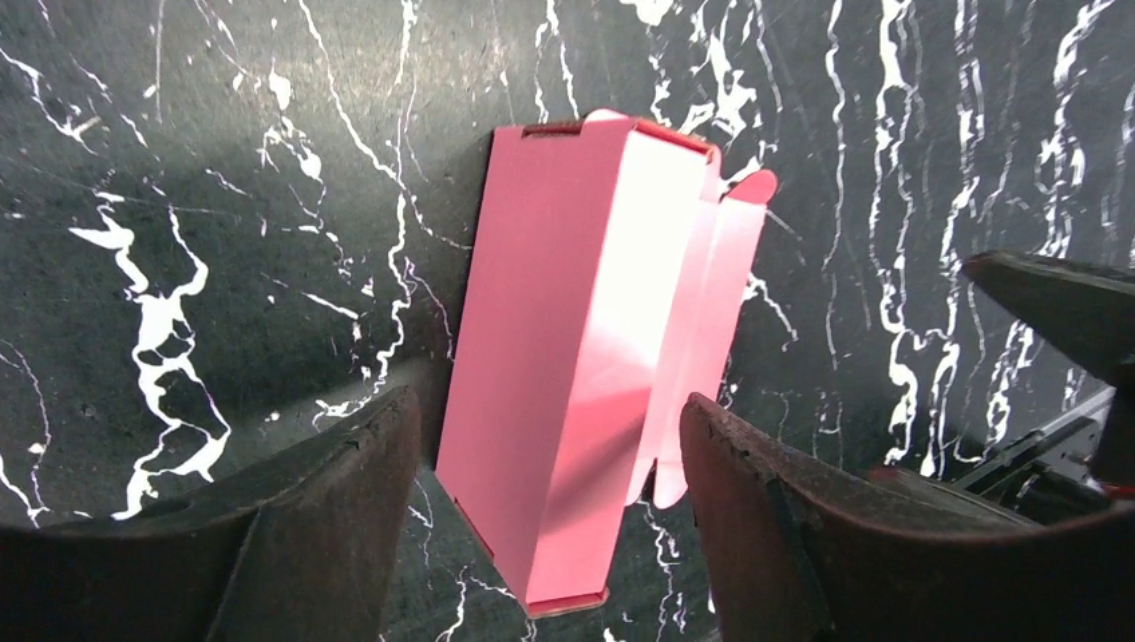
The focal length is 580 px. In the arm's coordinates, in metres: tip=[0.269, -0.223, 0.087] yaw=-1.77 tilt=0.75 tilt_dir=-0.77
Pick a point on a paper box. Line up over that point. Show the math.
Paper box: at (601, 206)
Where the gripper would land: (547, 395)
Offset right in the image ≈ 0.012 m
Offset up in the image ≈ 0.047 m
Image right, in the arm's axes = (cos(yaw), sin(yaw)) = (cos(-1.77), sin(-1.77)) = (-0.198, -0.980)
Image up, in the arm's axes = (-sin(yaw), cos(yaw)) = (0.980, -0.198)
Move = offset right × image right + offset up × image up = 0.012 × (-0.198, -0.980) + 0.047 × (0.980, -0.198) = (0.044, -0.021) m
New position = tip + move = (0.269, -0.223) + (0.044, -0.021) = (0.313, -0.244) m
Distance to move = √(0.044² + (-0.021)²) = 0.049 m
Already lined up (within 0.02 m)? 0.049 ≥ 0.02, so no
